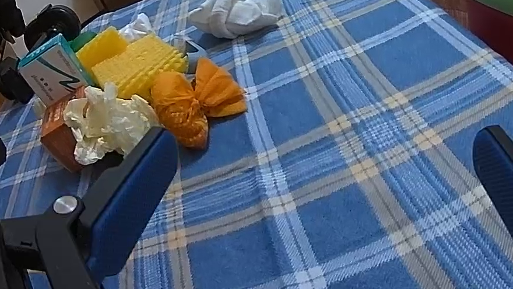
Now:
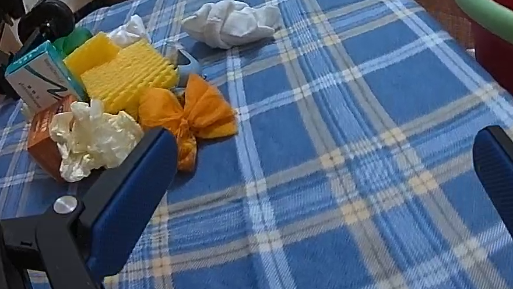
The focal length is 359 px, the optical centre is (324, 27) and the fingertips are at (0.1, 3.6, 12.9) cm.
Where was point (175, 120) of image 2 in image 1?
[187, 100]
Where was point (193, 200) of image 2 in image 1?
[206, 174]
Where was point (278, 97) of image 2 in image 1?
[284, 76]
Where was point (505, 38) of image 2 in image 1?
[496, 8]
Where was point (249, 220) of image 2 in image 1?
[262, 186]
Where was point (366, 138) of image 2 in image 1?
[371, 104]
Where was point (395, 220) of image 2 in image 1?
[403, 175]
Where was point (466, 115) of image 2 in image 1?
[464, 78]
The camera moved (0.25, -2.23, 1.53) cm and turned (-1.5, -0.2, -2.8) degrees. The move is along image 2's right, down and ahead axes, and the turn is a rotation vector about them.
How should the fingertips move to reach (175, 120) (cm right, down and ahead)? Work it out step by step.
Match in image 1: (187, 100)
Lens distortion: too large to triangulate
Depth by eye ~ 21.1 cm
Right of the camera ~ -9.6 cm
Down from the camera ~ 6.0 cm
Offset = (right, down, depth) - fingertips = (-9.6, 6.0, 21.1) - (0.1, 3.6, 12.9) = (-9.7, 2.4, 8.2) cm
Between the fingers? no
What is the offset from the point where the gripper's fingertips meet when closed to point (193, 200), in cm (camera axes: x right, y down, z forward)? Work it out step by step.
Match in image 1: (206, 174)
Lens distortion: too large to triangulate
Depth by eye ~ 18.9 cm
Right of the camera ~ -7.9 cm
Down from the camera ~ 10.5 cm
Offset = (right, down, depth) - fingertips = (-7.9, 10.5, 18.9) - (0.1, 3.6, 12.9) = (-8.0, 6.9, 6.0) cm
Between the fingers? no
